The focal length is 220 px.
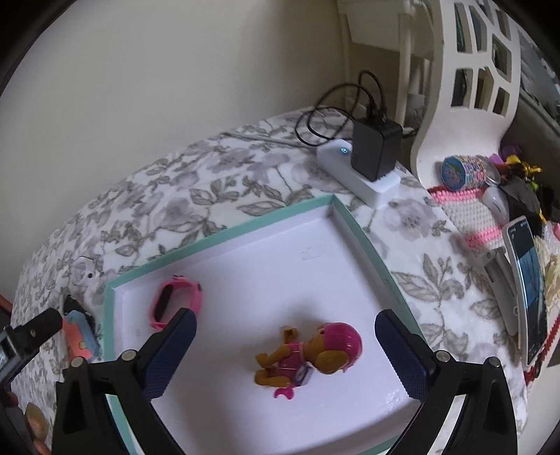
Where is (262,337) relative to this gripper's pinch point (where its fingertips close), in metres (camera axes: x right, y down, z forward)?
(-0.020, 0.043, 0.048)

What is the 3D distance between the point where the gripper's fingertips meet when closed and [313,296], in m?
0.068

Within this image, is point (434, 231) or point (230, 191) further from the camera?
point (230, 191)

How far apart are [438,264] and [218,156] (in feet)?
1.213

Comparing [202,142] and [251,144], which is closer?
[251,144]

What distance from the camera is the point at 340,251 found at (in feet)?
0.697

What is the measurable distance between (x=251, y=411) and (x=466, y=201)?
39.0 cm

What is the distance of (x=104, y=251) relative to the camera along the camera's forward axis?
0.893 feet

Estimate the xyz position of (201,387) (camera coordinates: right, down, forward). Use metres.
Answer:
(-0.075, 0.129, 0.156)

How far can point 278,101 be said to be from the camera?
1.370 ft

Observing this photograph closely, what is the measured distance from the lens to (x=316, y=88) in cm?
41.4

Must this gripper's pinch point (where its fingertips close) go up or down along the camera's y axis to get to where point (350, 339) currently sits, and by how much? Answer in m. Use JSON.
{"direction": "down", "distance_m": 0.026}

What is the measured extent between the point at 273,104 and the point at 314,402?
1.761 feet

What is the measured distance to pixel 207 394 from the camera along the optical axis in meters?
0.152

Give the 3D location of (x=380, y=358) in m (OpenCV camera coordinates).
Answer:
(0.081, 0.094, 0.151)

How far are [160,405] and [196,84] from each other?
536 mm

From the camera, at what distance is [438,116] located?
0.183m

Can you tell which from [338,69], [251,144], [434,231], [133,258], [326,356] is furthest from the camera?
[338,69]

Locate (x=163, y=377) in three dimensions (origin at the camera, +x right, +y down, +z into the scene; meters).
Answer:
(-0.050, 0.054, 0.066)

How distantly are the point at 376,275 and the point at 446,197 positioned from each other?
7.57 inches

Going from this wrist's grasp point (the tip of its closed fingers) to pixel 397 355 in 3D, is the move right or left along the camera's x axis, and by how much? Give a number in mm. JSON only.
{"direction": "right", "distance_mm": 50}

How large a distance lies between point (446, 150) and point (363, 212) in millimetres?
198

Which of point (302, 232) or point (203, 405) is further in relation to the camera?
point (302, 232)

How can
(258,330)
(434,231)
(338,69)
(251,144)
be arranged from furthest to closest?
1. (338,69)
2. (251,144)
3. (434,231)
4. (258,330)

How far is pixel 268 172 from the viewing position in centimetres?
29.7

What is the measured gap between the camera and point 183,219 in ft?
0.895

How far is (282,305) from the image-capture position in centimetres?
19.1
